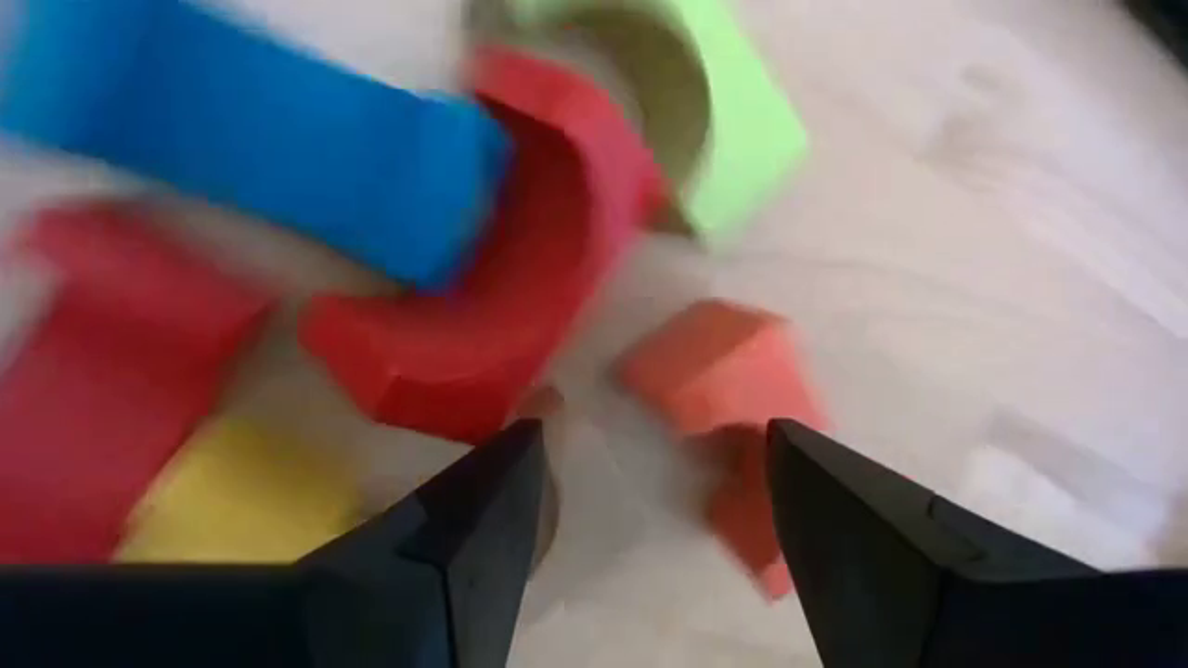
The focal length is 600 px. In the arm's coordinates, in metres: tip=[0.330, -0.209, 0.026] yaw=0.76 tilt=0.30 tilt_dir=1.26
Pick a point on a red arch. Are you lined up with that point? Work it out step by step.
Red arch: at (503, 279)
Where the gripper would land: (605, 386)
Error right in the picture ≈ -0.026 m
Error up in the picture ≈ 0.029 m
Picture right, in the arm's axes = (cos(yaw), sin(yaw)) = (cos(0.76), sin(0.76)) = (0.725, 0.689)
Picture up, in the arm's axes = (-sin(yaw), cos(yaw)) = (-0.689, 0.725)
Move = error right × picture right + error up × picture up = -0.026 × (0.725, 0.689) + 0.029 × (-0.689, 0.725) = (-0.039, 0.003) m
Target = tip + move = (0.330, -0.209) + (-0.039, 0.003) = (0.291, -0.206) m
Length of the move = √((-0.039)² + 0.003²) = 0.039 m
Lined up (within 0.02 m)? 0.039 ≥ 0.02, so no
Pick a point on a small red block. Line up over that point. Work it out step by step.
Small red block: at (734, 379)
Where the gripper would land: (605, 386)
Error right in the picture ≈ 0.017 m
Error up in the picture ≈ 0.008 m
Picture right, in the arm's axes = (cos(yaw), sin(yaw)) = (cos(0.76), sin(0.76)) = (0.725, 0.689)
Picture up, in the arm's axes = (-sin(yaw), cos(yaw)) = (-0.689, 0.725)
Move = error right × picture right + error up × picture up = 0.017 × (0.725, 0.689) + 0.008 × (-0.689, 0.725) = (0.007, 0.018) m
Target = tip + move = (0.330, -0.209) + (0.007, 0.018) = (0.337, -0.191) m
Length of the move = √(0.007² + 0.018²) = 0.019 m
Lined up before the move (within 0.02 m)? 0.019 < 0.02, so yes
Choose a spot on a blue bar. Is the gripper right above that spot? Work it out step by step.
Blue bar: at (244, 119)
Where the gripper would land: (605, 386)
Error right in the picture ≈ -0.063 m
Error up in the picture ≈ 0.053 m
Picture right, in the arm's axes = (cos(yaw), sin(yaw)) = (cos(0.76), sin(0.76)) = (0.725, 0.689)
Picture up, in the arm's axes = (-sin(yaw), cos(yaw)) = (-0.689, 0.725)
Move = error right × picture right + error up × picture up = -0.063 × (0.725, 0.689) + 0.053 × (-0.689, 0.725) = (-0.082, -0.005) m
Target = tip + move = (0.330, -0.209) + (-0.082, -0.005) = (0.248, -0.214) m
Length of the move = √((-0.082)² + (-0.005)²) = 0.082 m
Lined up (within 0.02 m)? 0.082 ≥ 0.02, so no
